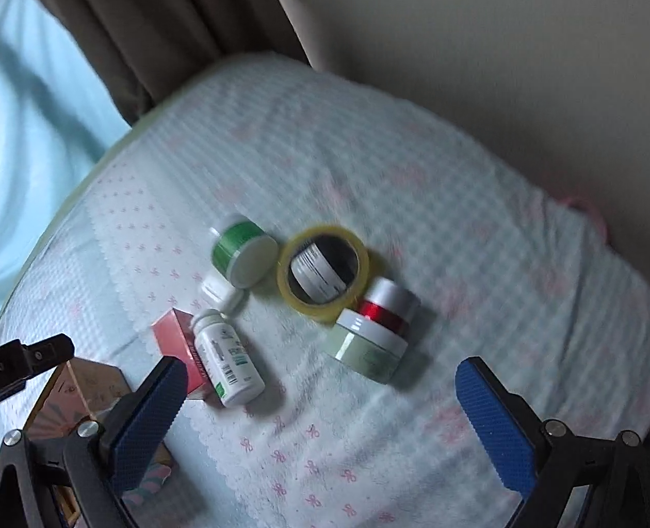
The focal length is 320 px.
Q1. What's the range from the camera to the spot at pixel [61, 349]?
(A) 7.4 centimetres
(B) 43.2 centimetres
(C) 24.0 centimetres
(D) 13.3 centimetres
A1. (D)

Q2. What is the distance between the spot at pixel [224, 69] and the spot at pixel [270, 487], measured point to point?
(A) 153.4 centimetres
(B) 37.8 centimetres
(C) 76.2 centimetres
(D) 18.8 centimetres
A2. (C)

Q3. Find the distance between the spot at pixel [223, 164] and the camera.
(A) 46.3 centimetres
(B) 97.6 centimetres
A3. (A)

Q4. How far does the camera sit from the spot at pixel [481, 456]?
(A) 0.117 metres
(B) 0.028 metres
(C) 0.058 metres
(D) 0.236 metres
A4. (D)

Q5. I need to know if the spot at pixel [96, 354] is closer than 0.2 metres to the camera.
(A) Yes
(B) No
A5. (B)

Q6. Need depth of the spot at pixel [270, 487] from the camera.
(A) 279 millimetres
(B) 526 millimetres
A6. (A)

